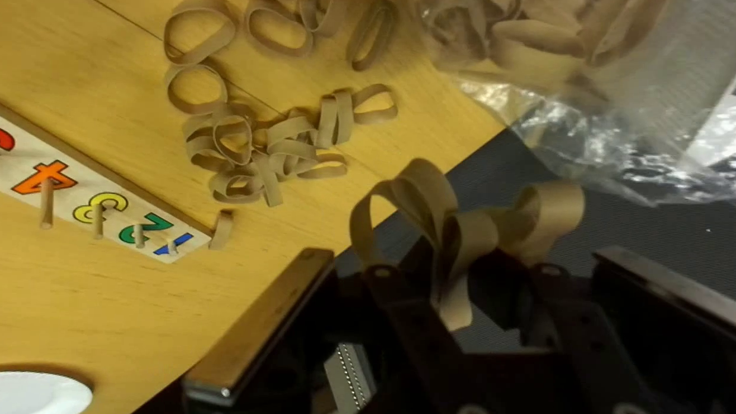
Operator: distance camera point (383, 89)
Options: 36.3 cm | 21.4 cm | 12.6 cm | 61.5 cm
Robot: 36.3 cm
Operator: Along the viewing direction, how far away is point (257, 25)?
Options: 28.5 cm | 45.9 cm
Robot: 28.5 cm
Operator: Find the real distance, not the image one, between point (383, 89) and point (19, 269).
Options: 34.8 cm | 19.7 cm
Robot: 34.8 cm
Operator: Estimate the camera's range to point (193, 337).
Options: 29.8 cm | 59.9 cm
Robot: 59.9 cm
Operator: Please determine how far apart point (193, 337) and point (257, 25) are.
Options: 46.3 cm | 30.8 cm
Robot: 46.3 cm
